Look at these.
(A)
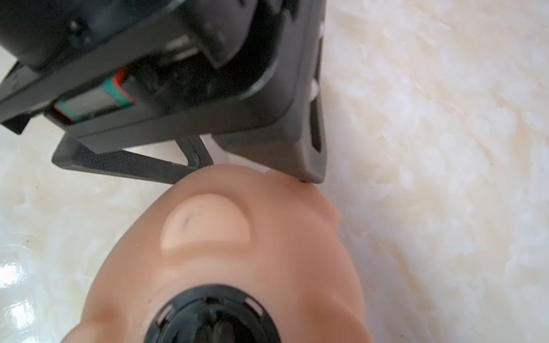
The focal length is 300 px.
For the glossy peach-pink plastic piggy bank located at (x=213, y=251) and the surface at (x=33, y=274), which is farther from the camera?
surface at (x=33, y=274)
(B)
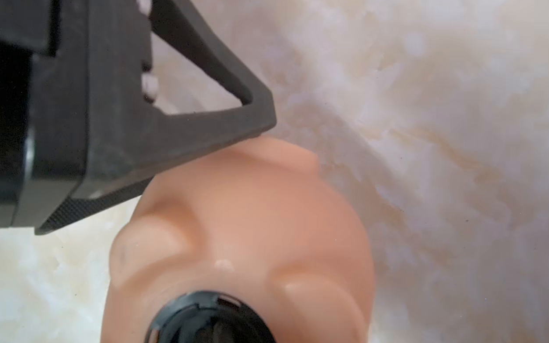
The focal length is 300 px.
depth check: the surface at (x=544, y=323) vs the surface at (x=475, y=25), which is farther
surface at (x=475, y=25)
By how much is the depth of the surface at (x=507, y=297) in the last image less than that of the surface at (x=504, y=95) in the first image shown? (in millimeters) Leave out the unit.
135
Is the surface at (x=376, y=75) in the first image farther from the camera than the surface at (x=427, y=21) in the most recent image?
yep
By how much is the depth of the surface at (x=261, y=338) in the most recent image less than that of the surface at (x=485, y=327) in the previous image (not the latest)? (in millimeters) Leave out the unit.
153
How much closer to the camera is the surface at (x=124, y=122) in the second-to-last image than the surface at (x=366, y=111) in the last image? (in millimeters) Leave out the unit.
138
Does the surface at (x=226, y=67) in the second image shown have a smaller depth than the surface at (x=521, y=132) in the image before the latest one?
yep
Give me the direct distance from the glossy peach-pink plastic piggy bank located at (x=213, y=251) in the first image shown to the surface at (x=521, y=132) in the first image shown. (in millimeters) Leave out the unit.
329
